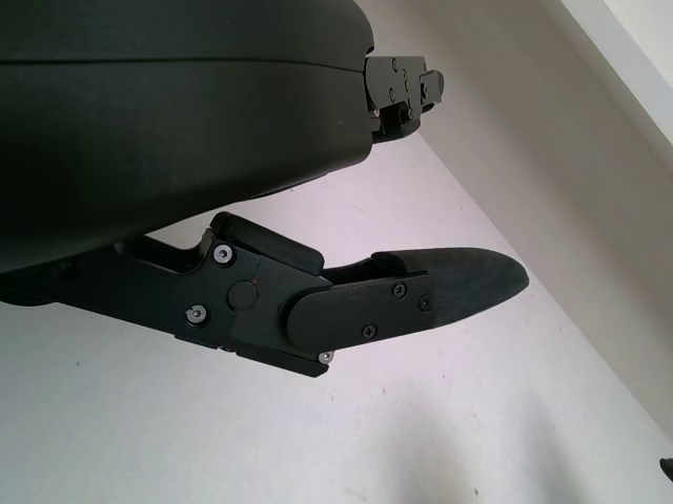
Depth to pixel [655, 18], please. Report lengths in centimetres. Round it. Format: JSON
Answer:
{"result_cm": 35}
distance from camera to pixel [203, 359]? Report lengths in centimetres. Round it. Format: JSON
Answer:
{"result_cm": 17}
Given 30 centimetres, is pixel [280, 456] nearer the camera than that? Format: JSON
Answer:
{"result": true}
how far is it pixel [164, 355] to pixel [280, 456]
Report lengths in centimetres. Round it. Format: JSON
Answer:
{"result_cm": 6}
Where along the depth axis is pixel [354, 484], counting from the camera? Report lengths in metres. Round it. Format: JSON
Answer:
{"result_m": 0.19}
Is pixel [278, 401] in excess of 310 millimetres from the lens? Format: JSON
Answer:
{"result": false}
